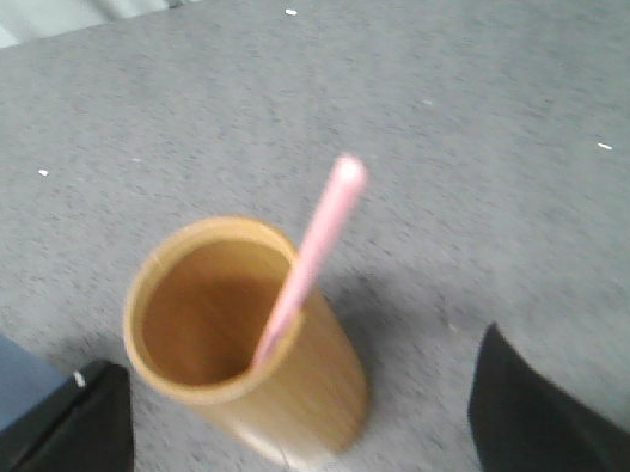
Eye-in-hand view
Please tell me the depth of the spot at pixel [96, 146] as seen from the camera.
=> about 52.2 cm
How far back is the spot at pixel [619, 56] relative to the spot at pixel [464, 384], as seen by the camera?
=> about 8.7 cm
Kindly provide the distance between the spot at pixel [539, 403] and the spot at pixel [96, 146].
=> about 50.0 cm
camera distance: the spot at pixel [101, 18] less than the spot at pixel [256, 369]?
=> no
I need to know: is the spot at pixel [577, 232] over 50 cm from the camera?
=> no
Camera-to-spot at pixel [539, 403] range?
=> about 9.1 cm
